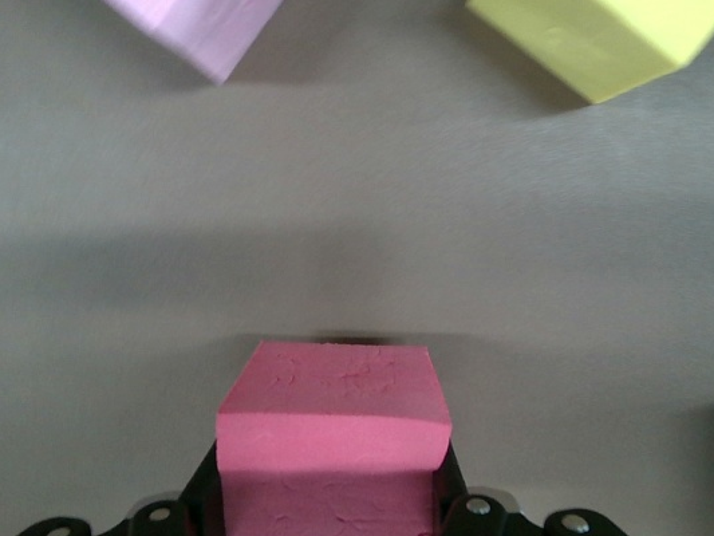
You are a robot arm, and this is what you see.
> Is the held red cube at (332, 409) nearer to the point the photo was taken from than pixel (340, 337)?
Yes.
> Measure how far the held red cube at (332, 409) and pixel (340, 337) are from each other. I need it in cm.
Approx. 8.1 cm.
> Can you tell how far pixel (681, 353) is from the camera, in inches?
Approx. 8.2 in.
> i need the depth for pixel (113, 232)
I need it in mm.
Approx. 210 mm.
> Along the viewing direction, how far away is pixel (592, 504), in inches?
Approx. 8.6 in.
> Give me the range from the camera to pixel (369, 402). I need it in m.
Approx. 0.136 m.
